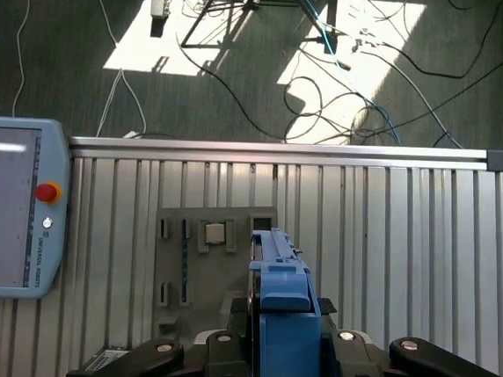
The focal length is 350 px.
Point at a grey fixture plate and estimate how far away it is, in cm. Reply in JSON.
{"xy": [175, 264], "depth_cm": 59.1}
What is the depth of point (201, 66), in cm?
148.6
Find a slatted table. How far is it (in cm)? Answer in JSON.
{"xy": [399, 229], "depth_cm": 61.2}
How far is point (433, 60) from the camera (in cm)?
151.1
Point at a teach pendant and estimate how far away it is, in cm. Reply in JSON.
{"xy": [12, 215], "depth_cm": 57.1}
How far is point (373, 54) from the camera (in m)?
1.503
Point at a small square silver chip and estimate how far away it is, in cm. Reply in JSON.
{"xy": [213, 233], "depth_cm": 58.7}
